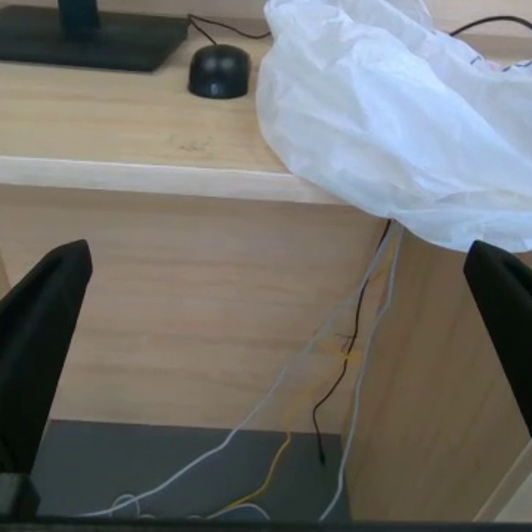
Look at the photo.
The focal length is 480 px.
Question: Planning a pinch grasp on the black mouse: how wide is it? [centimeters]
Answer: ~5 cm

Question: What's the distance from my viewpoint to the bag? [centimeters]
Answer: ~23 cm

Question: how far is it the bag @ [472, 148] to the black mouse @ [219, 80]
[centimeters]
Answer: ~23 cm

